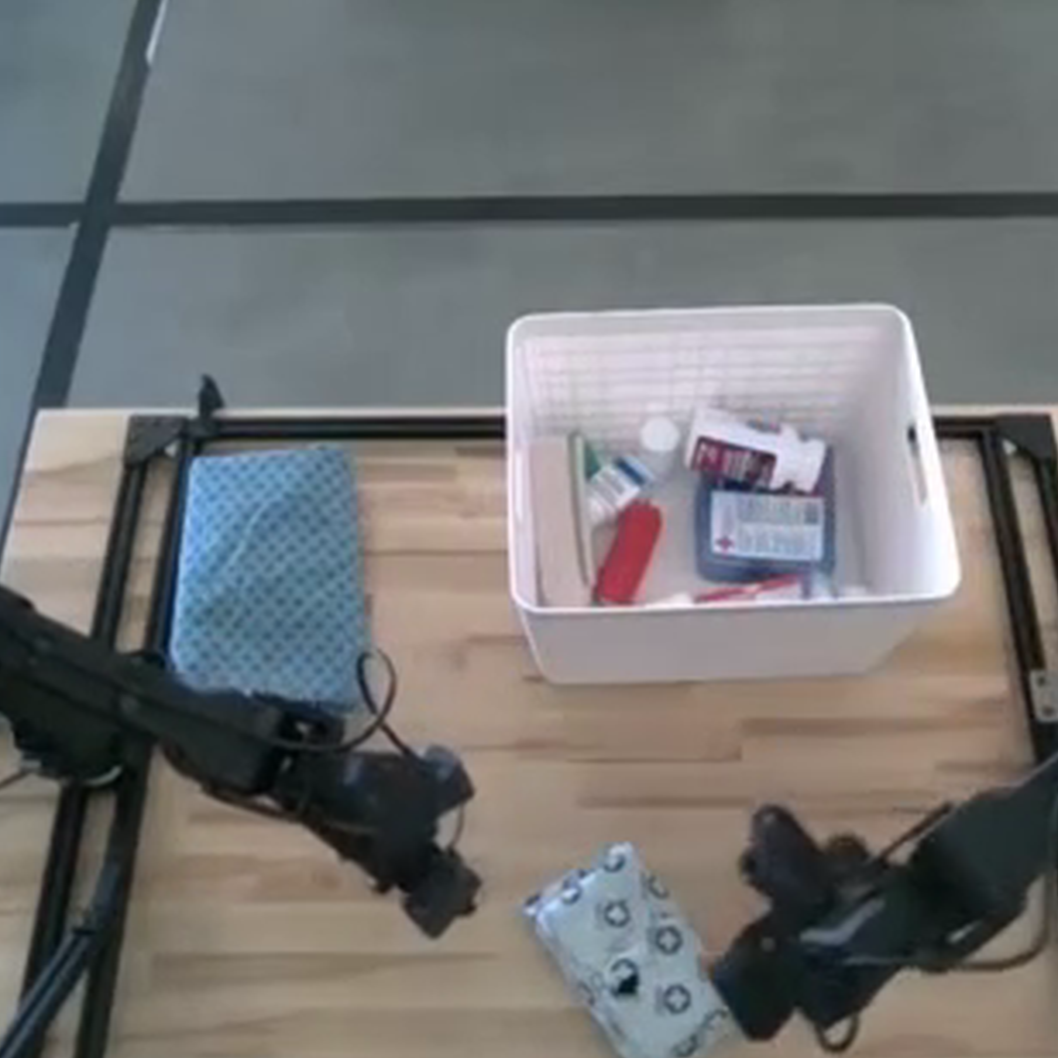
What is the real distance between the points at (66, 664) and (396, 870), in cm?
28.7
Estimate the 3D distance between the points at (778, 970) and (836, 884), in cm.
7.3
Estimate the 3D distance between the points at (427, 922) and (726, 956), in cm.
21.2
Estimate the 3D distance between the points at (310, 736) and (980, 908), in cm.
45.2
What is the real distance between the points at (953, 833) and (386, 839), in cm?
40.2
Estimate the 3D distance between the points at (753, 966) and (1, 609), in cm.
54.7
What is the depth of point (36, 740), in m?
0.88
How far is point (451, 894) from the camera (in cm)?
78.1
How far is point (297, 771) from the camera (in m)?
0.76
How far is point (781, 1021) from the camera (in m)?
0.76
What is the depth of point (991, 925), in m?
0.67
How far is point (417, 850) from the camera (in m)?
0.84
